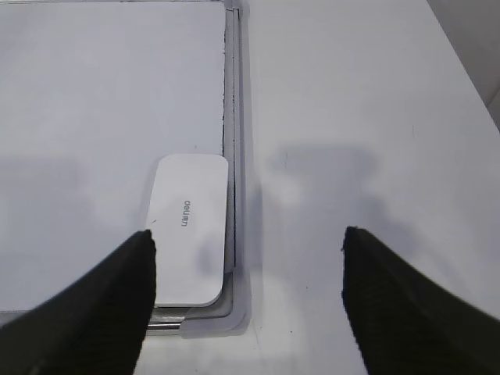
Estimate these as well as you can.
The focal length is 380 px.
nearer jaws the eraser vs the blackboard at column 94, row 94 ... eraser
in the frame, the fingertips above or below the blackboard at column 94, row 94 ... below
